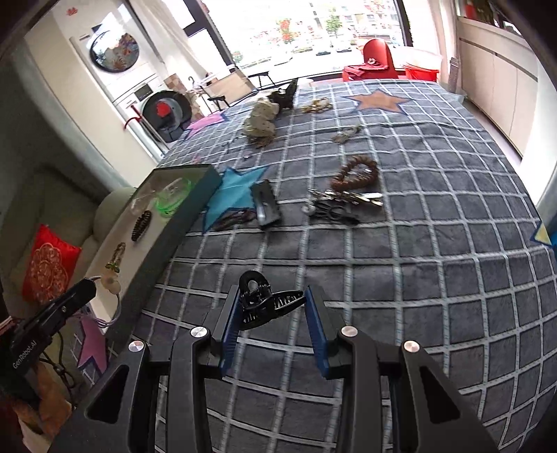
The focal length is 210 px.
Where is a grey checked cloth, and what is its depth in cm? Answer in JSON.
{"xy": [383, 279], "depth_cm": 16.0}
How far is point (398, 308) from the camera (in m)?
0.141
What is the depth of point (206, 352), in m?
0.071
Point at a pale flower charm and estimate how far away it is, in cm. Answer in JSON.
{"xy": [112, 282], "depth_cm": 15.0}
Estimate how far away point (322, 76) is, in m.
1.568
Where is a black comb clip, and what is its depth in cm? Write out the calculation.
Location: (266, 206)
Edges: (254, 206), (276, 201)
Apparent span = √((276 − 254)² + (206 − 201)²) = 23 px
Physical span ≈ 2.7 cm
Distance = focal length × physical span ÷ apparent span = 210 × 2.7 ÷ 23 = 24.7 cm
